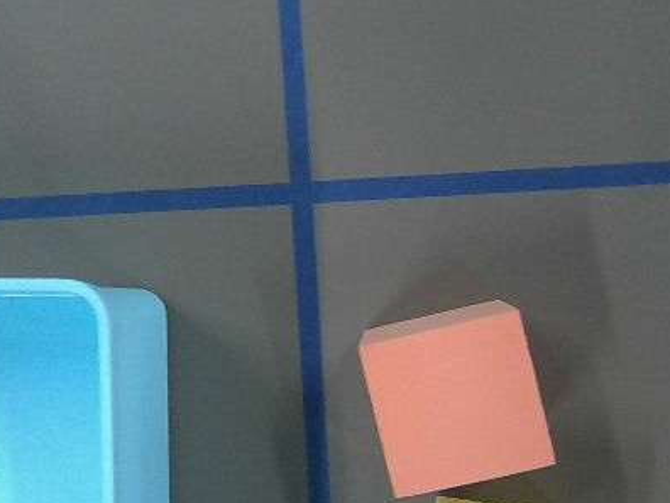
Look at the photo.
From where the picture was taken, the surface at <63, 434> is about 14.5 in away.
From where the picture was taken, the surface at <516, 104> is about 13.9 in away.
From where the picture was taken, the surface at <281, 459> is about 14.3 in away.
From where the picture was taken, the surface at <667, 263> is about 13.8 in away.
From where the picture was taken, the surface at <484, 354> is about 11.7 in away.
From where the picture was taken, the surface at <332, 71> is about 14.1 in away.
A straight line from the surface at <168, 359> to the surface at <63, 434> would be 2.4 in long.
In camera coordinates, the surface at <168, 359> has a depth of 14.4 in.
